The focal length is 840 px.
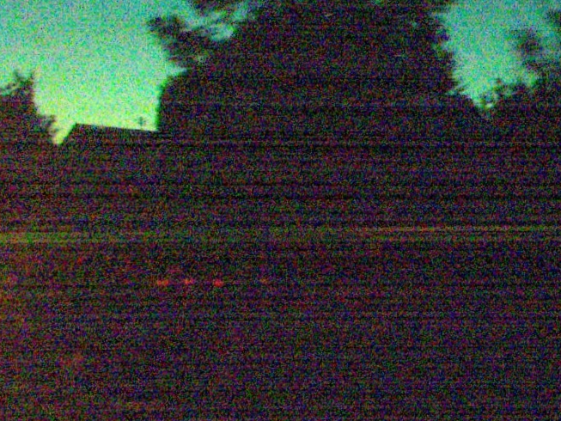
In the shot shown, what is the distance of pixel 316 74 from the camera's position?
2416 cm

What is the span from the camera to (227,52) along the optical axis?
24190mm

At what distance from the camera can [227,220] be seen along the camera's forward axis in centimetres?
2700

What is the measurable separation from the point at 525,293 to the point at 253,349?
5.42m

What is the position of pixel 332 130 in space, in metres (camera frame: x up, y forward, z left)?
(2.29, 25.52, -1.60)

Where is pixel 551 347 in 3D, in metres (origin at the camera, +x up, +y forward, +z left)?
(-1.89, 11.52, -3.81)

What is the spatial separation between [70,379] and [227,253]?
12226 mm

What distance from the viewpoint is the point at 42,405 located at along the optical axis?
8327 mm

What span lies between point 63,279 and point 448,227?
11727 mm

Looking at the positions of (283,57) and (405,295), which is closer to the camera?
(405,295)

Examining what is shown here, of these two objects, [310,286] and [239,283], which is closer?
[310,286]

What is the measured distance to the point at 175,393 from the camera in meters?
8.75

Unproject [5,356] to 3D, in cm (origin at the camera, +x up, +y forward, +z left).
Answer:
(-179, 1186, 335)

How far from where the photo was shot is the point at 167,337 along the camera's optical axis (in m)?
13.8

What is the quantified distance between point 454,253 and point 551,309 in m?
6.91

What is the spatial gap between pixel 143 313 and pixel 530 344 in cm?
899

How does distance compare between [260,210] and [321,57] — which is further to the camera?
[321,57]

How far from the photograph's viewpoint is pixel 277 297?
1846 cm

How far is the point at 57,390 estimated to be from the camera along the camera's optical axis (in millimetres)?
9136

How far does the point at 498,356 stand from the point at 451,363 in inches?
36.2

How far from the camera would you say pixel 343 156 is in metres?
24.6

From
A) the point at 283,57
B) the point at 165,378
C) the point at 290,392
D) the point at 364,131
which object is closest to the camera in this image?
the point at 290,392

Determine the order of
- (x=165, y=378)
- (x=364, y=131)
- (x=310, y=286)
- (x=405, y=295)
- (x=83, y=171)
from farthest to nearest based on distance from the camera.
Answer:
(x=83, y=171), (x=364, y=131), (x=310, y=286), (x=405, y=295), (x=165, y=378)
